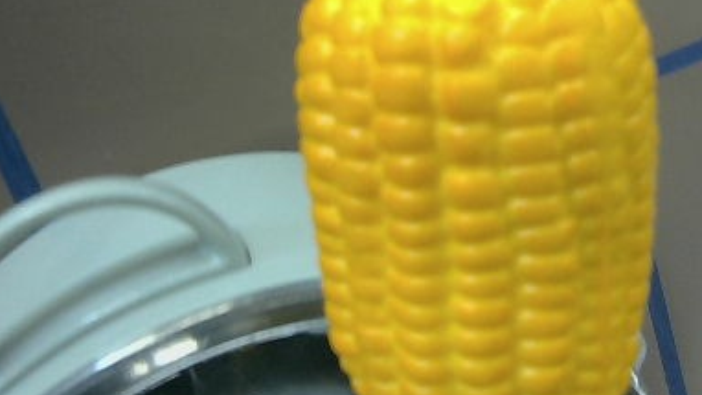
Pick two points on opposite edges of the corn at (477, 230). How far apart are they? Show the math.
Real span ≈ 4.3 cm
Edges: (317, 230), (651, 230)
Apparent span = 651 − 317 = 334 px
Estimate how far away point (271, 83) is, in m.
0.333
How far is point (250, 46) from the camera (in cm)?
32.7
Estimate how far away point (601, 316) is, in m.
0.110
